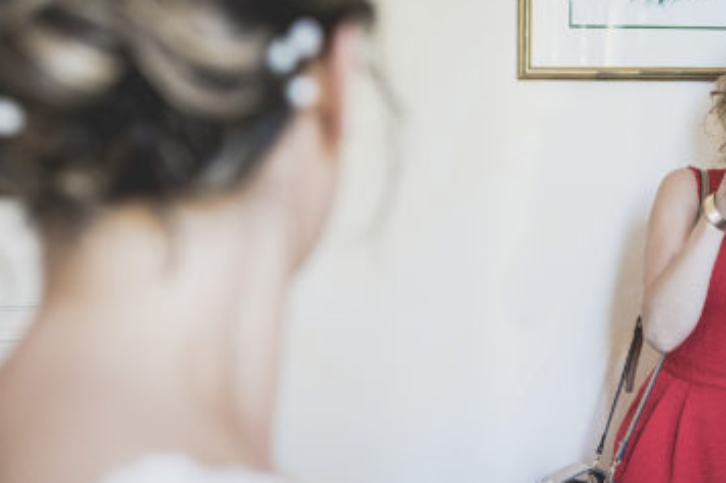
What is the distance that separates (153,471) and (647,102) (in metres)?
2.08

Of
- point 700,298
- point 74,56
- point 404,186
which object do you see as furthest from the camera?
point 404,186

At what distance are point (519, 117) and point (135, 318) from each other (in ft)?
6.23

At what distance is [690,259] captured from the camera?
1901 mm

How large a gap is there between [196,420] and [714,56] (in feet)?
7.00

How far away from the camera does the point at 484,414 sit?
245cm

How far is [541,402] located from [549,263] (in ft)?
0.99

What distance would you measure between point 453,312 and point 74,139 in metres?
1.88

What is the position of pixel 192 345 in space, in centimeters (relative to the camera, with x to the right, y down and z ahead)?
(-9, 5, 60)

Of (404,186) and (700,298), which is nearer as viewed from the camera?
(700,298)

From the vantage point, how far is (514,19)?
2.41 m

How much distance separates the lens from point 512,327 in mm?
2452

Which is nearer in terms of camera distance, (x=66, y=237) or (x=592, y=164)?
(x=66, y=237)

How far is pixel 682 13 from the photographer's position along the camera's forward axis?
97.1 inches

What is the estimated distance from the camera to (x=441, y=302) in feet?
7.95

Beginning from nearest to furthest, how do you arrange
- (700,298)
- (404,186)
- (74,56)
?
1. (74,56)
2. (700,298)
3. (404,186)

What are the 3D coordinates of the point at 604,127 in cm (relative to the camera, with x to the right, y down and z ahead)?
(52, -24, 246)

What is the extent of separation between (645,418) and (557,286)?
47 centimetres

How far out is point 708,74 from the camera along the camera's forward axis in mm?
2475

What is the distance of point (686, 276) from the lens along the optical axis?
190 cm

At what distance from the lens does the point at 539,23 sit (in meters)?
2.41

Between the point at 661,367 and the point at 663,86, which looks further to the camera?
the point at 663,86

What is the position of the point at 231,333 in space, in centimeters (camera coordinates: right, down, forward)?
(-7, 5, 61)
